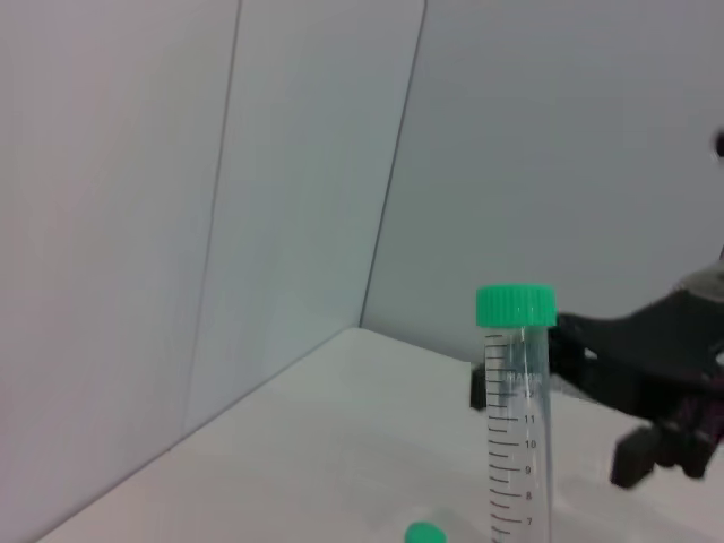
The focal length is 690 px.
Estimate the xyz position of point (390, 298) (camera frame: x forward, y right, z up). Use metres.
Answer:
(0.908, 0.048, -0.031)

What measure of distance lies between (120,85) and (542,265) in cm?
56.6

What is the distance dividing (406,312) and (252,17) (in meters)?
0.493

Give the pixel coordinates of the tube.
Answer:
(515,419)

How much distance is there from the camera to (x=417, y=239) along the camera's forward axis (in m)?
0.877

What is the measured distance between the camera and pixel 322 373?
2.470ft

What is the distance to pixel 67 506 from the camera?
463 mm

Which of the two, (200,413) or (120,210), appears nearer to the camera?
(120,210)

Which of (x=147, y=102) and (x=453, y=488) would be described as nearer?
(x=147, y=102)

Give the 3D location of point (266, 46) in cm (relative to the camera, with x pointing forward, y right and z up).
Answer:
(51.9, -6.6, 17.1)

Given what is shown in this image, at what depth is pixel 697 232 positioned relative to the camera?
751mm

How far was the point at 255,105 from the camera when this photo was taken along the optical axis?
0.526 meters

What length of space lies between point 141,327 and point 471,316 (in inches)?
19.30

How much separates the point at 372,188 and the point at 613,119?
0.908 feet

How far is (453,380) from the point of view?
80.7 centimetres

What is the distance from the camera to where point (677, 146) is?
741 millimetres

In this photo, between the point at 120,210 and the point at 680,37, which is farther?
the point at 680,37

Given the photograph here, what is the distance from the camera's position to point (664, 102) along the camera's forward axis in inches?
29.02
